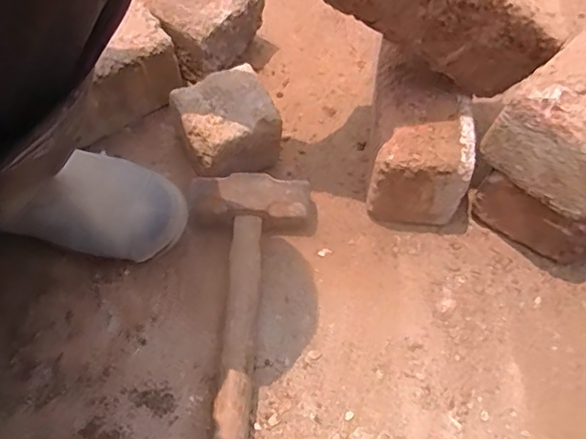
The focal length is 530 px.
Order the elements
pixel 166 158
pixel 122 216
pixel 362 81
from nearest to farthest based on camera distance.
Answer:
pixel 122 216 → pixel 166 158 → pixel 362 81

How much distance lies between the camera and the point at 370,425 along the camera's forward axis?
44.3cm

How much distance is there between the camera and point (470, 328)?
49.5cm

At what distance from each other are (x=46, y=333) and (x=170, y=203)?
6.81 inches

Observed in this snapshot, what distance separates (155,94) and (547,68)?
0.374 meters

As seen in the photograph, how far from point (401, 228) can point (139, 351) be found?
285 mm

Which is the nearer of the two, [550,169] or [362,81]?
[550,169]

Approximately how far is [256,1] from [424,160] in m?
0.285

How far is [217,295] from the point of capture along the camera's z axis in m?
0.497

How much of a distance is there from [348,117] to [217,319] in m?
0.279

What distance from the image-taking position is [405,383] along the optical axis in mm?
465

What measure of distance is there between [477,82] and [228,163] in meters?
0.230

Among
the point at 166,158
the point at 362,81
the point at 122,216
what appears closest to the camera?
the point at 122,216

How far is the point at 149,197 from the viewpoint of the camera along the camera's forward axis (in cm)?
48.7

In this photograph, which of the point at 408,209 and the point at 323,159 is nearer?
the point at 408,209

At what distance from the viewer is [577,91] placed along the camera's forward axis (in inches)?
16.51

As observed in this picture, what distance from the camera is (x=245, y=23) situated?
24.28 inches

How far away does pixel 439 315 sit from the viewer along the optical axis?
500mm

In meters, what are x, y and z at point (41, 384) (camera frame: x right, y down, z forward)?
(-0.230, 0.151, 0.446)

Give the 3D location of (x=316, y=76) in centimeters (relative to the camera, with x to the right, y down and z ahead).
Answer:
(2.4, -16.5, 64.8)

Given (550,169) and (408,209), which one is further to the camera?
(408,209)

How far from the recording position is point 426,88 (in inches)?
19.75

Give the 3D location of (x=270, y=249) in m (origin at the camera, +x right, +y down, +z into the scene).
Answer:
(-0.025, 0.032, 0.532)
